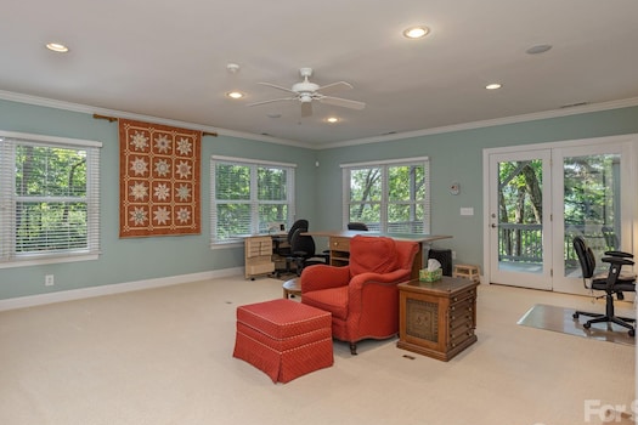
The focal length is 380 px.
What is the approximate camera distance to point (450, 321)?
2.94 m

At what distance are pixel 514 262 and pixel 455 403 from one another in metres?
3.88

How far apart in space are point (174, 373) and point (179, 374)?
46 millimetres

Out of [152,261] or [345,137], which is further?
[345,137]

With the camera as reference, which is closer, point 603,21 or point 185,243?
point 603,21

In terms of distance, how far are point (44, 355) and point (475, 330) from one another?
374 centimetres

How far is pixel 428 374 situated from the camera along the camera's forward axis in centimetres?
268

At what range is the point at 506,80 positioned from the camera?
3.87 metres

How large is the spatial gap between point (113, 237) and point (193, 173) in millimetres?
1487

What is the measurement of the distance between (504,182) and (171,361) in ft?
16.4

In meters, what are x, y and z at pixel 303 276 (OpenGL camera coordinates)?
(-0.14, -0.58, -3.46)

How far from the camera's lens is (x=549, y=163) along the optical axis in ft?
17.0

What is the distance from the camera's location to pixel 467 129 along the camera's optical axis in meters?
5.92

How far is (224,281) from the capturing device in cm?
608

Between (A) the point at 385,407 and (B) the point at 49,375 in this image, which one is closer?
(A) the point at 385,407

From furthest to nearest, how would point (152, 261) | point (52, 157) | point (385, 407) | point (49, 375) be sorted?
1. point (152, 261)
2. point (52, 157)
3. point (49, 375)
4. point (385, 407)

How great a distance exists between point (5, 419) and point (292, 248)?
4.31 m

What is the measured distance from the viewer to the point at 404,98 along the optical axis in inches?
179

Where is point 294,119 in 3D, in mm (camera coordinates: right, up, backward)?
(-362, 1391, -5656)

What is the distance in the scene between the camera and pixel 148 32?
281 centimetres

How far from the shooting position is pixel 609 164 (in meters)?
4.76

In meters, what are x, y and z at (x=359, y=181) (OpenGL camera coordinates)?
(0.79, 0.61, -7.46)

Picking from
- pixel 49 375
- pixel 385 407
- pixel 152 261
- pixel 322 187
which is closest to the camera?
pixel 385 407
